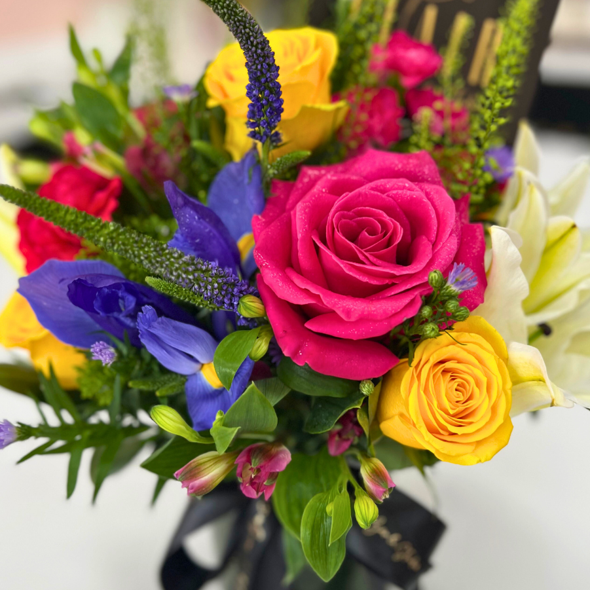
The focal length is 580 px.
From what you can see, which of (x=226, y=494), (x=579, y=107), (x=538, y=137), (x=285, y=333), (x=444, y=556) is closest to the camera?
(x=285, y=333)

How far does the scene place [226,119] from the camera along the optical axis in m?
0.41

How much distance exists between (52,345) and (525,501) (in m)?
0.52

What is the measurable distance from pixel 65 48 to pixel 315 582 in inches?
71.3

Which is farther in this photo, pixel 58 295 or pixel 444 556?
pixel 444 556

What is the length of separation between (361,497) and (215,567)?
28 cm

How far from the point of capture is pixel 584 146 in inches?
50.7

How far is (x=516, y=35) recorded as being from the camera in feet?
1.13

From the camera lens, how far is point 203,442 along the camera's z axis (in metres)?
0.31

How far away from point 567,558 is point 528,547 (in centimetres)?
4

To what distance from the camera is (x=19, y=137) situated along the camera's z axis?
1.33 m

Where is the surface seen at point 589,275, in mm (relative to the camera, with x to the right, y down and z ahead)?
(181, -12, 364)

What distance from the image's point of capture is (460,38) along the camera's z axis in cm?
45

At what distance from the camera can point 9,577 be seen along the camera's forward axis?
1.80 ft

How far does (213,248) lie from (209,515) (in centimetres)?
26

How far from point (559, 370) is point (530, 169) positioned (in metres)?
0.15

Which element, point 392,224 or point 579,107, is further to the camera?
point 579,107

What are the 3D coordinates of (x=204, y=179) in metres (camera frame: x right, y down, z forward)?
(-0.06, -0.08, 0.40)

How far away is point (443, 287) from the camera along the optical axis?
0.26 m

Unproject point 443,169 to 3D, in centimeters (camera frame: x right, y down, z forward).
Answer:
(10, -8, 40)

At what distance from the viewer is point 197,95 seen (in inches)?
15.8

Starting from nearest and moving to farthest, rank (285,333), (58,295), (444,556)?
(285,333) < (58,295) < (444,556)

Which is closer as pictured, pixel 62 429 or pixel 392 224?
pixel 392 224
